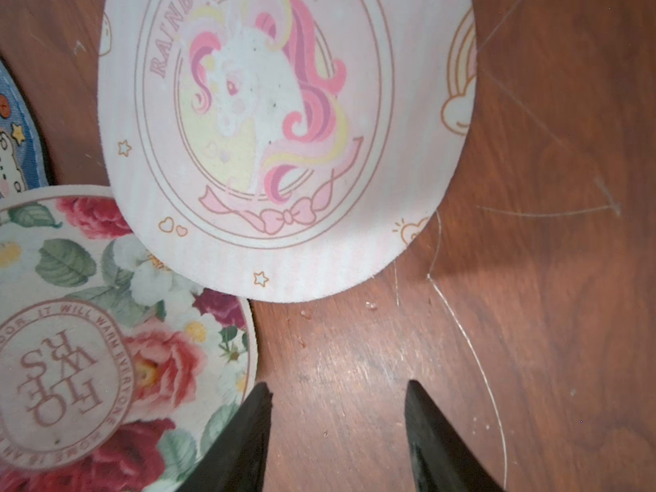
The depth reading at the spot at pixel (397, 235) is 11.6 centimeters.
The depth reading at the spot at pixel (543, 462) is 12.4 centimeters.
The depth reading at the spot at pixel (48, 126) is 17.2 centimeters.
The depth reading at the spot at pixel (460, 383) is 12.7 centimeters.
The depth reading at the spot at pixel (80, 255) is 15.6 centimeters.
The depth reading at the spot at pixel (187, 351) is 16.7 centimeters.
